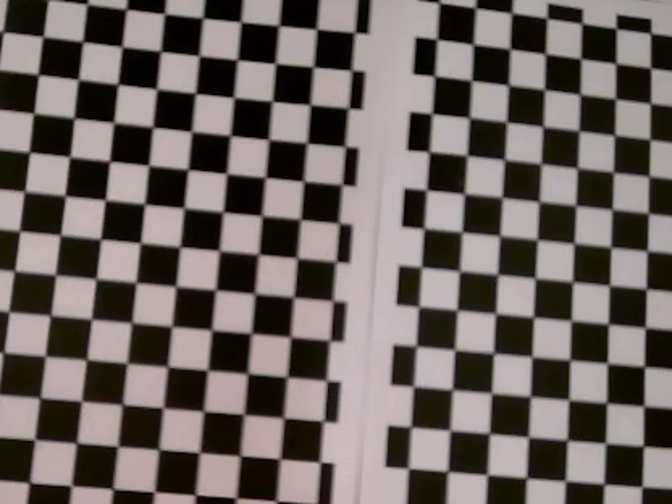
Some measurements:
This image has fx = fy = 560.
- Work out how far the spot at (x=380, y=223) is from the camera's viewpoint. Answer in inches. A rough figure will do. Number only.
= 4
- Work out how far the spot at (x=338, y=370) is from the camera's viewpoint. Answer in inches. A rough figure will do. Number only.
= 4
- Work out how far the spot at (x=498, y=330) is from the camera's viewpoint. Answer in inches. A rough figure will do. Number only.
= 4
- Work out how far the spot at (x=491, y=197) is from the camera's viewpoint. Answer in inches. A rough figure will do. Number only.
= 4
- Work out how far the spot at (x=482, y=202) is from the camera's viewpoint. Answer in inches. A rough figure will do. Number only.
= 4
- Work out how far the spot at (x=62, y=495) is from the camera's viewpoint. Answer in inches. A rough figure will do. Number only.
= 3
